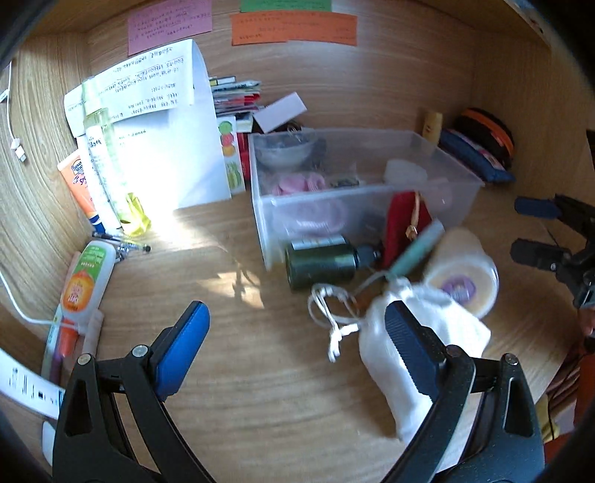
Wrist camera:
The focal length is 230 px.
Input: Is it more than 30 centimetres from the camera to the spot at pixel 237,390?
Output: nope
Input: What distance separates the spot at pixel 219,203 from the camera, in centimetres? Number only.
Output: 29.8
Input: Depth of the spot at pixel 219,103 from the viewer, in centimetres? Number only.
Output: 22.6
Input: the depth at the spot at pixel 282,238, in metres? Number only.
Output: 0.194
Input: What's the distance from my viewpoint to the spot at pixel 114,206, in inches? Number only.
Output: 8.7
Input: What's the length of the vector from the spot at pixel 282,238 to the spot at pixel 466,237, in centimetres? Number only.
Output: 16.3
